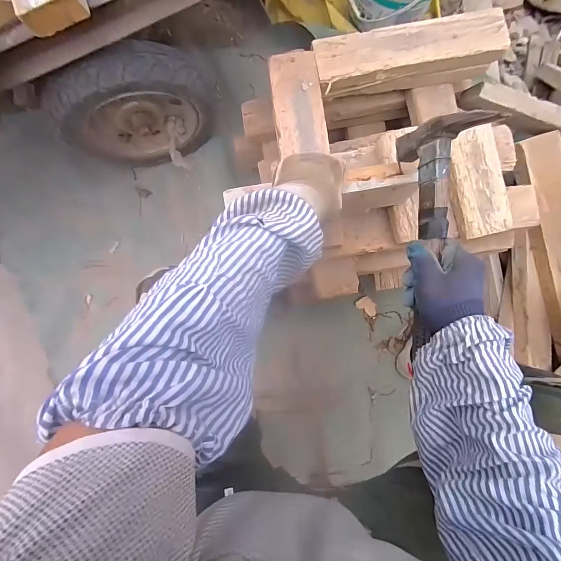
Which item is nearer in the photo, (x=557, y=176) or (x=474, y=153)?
(x=474, y=153)

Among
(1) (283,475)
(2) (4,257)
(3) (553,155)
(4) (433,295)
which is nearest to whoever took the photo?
(4) (433,295)

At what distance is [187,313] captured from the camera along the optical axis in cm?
24.6

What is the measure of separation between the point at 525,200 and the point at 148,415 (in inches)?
27.81

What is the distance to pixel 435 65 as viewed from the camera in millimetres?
564

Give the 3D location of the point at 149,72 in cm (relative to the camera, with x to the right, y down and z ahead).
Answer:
(-25.7, -40.9, 60.2)

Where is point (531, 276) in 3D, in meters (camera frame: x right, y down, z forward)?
(0.603, -0.009, 0.737)

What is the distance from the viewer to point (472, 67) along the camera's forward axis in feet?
1.880

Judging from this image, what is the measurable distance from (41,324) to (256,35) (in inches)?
46.09

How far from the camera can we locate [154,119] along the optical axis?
0.775m

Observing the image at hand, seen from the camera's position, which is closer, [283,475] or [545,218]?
[283,475]

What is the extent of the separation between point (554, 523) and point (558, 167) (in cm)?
70.9

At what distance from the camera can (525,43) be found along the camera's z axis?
964 millimetres

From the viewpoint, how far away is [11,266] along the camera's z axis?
92.7 centimetres

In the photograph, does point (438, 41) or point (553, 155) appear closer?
point (438, 41)

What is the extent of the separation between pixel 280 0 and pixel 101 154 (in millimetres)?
696

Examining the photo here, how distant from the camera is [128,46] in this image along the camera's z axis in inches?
22.37

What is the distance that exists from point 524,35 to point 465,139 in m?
0.803

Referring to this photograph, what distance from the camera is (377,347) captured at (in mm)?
877

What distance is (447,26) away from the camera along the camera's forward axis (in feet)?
1.824

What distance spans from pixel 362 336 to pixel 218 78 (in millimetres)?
893

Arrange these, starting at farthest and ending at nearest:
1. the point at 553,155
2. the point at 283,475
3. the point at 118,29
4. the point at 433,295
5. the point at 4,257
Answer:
the point at 4,257, the point at 553,155, the point at 118,29, the point at 283,475, the point at 433,295

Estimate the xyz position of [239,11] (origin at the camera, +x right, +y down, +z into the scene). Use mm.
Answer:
(-130, -849, 966)
